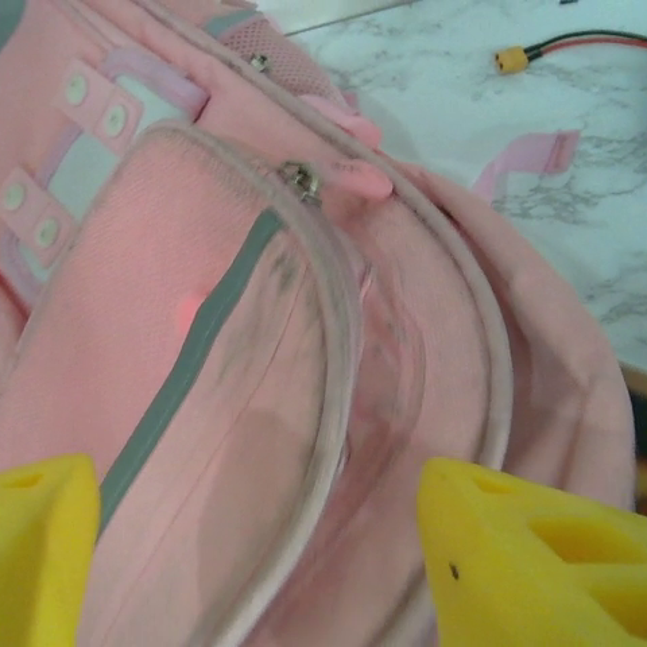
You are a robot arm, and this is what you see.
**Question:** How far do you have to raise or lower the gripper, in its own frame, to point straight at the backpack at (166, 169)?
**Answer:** 31 mm up

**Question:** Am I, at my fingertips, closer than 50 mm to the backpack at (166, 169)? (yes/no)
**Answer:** No

